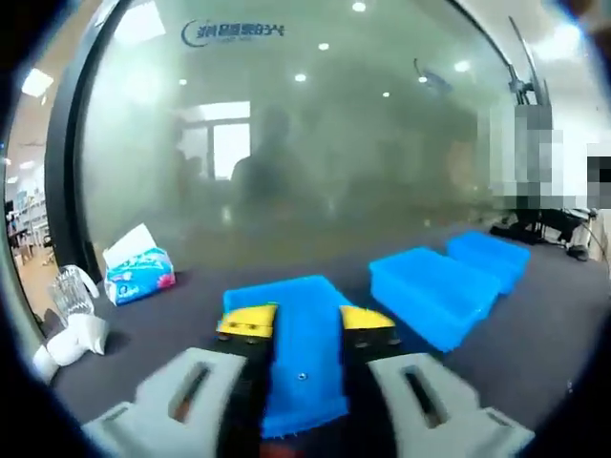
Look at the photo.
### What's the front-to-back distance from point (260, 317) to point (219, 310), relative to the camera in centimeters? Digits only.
14.9

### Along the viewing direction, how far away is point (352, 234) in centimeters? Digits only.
46.9

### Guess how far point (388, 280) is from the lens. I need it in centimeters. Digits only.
23.4

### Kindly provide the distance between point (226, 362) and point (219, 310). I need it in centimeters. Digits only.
22.2

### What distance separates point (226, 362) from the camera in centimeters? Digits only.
5.6

